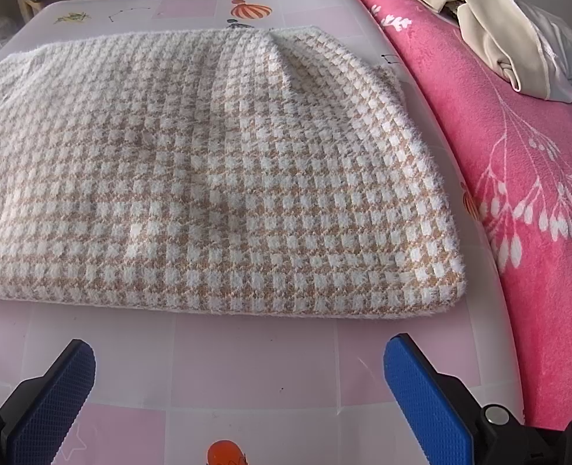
How far are the point at 357,8 and the point at 3,118 from each other? Give it in inches.
18.6 inches
Could you tell me how far apart the point at 179,273 and the point at 387,7 really are? Give it in inches.
20.5 inches
Compute the depth of the point at 357,8 in camera coordinates. Give it in inches.
17.6 inches
i need the depth for the point at 179,273
Give it in inches.
7.2 inches
how far away is the point at 536,241 from the point at 503,139
Give it in inches.
4.5 inches
farther from camera: the point at 387,7 than the point at 503,139? True or false?
true
From where this photo was taken, how far away is the point at 536,241? Give it in inches.
9.5 inches
